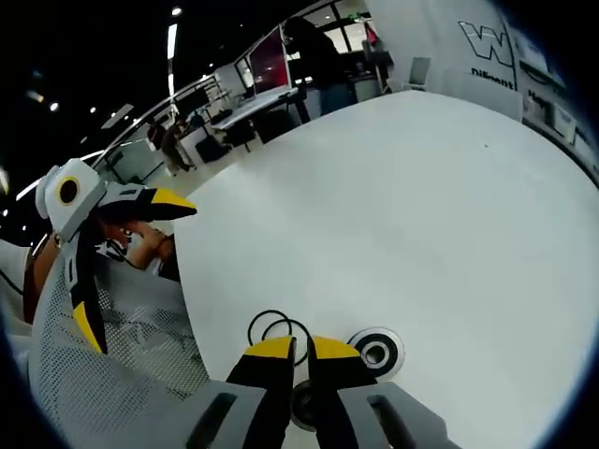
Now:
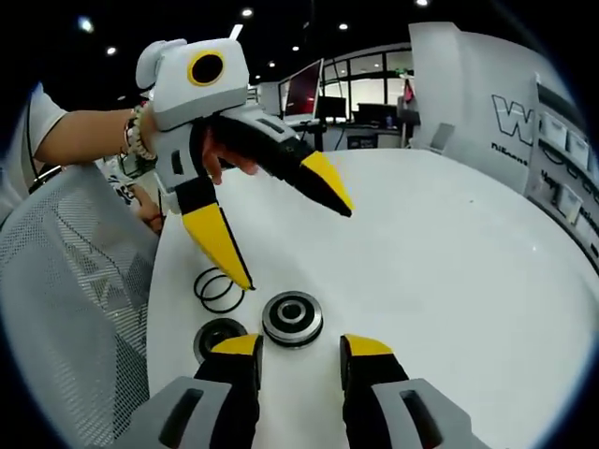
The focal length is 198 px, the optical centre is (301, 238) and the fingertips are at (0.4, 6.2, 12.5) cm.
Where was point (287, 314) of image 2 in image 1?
[373, 359]
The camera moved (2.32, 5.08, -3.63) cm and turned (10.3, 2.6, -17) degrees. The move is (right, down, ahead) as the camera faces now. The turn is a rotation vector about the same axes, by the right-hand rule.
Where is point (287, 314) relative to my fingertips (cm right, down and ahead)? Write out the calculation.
Match in image 1: (373, 359)
Lens distortion: too large to triangulate
Depth ≈ 13.1 cm
Right of the camera ≈ -1.0 cm
Down from the camera ≈ 5.3 cm
Offset = (right, down, depth) − fingertips = (-1.0, 5.3, 13.1) − (0.4, 6.2, 12.5) = (-1.4, -0.9, 0.6) cm
Would the fingertips close on that exact spot? maybe
